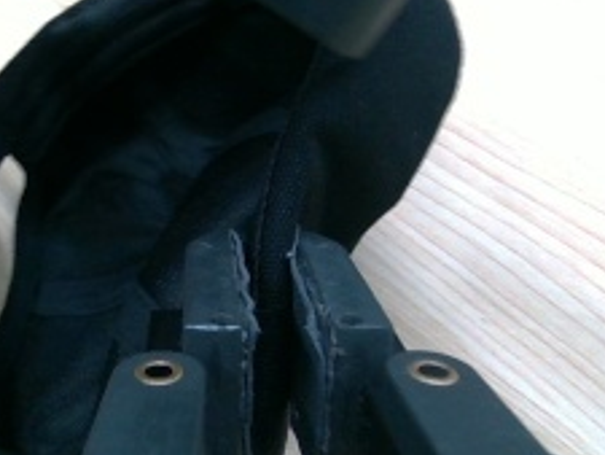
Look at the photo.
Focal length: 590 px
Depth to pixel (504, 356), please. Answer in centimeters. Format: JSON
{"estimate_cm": 18.6}
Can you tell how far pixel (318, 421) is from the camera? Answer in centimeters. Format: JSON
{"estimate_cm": 8.0}
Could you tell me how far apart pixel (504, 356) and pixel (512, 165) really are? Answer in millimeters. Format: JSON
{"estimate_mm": 90}
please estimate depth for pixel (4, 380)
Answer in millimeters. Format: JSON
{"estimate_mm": 164}
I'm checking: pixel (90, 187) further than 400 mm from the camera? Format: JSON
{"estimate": false}
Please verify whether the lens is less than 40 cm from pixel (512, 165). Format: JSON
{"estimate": true}
